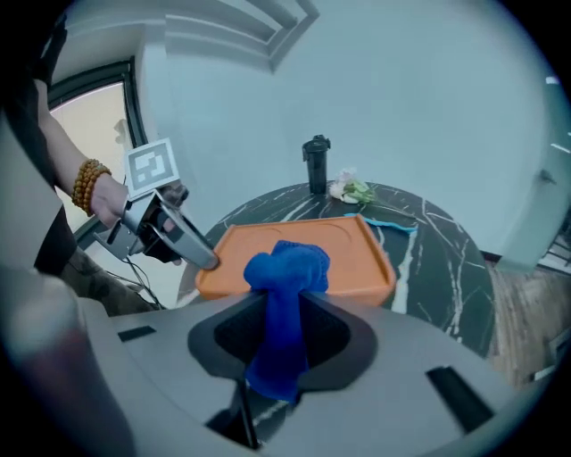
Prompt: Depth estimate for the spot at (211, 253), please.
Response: 17.0 cm.

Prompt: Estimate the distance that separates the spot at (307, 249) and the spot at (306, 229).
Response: 11.0 cm.

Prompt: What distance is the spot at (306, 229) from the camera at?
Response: 22.5 cm.

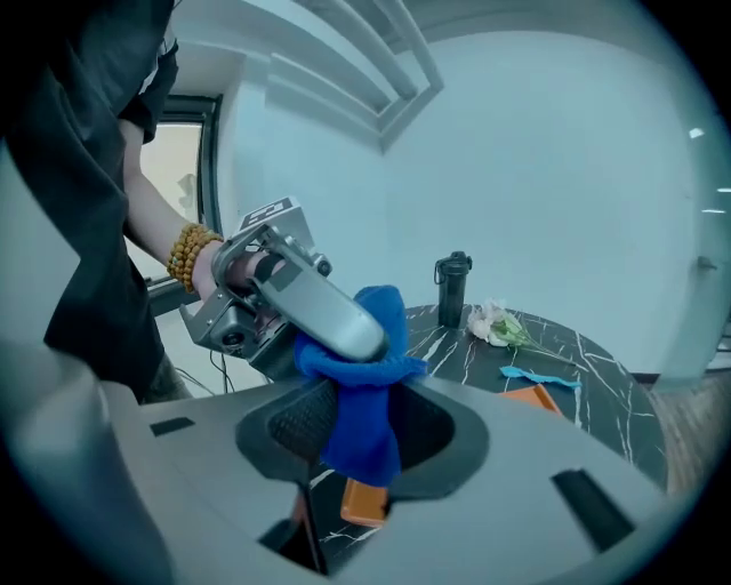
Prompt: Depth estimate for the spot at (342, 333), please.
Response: 8.1 cm.

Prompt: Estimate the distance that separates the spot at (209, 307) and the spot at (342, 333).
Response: 11.9 cm.

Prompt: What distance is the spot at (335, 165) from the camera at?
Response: 80.9 cm.

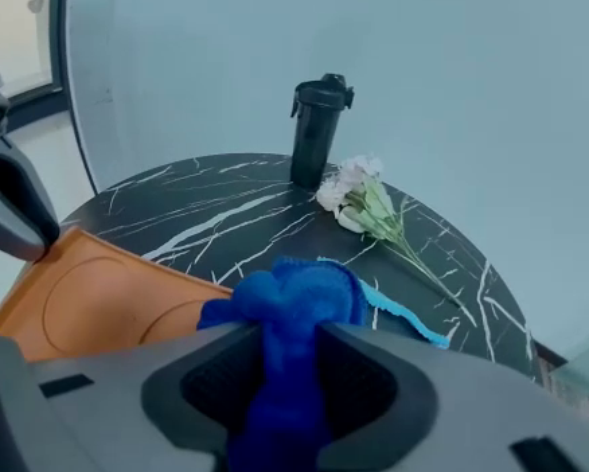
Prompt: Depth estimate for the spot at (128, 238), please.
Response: 24.0 cm.

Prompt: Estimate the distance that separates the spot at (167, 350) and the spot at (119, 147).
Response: 73.3 cm.

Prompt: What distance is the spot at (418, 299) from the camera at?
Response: 24.1 cm.

